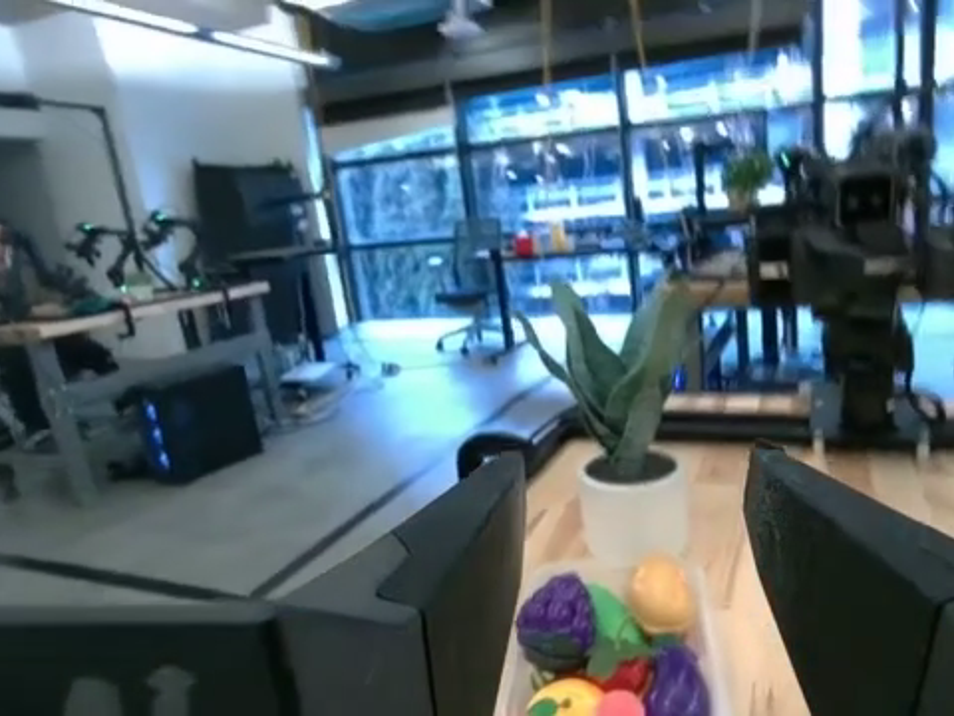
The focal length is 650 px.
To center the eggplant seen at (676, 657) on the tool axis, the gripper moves 4.7 cm to the right and 21.7 cm down.
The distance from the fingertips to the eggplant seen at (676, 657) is 28.7 cm.
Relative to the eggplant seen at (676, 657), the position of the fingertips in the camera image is higher.
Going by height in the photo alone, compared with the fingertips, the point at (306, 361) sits higher.
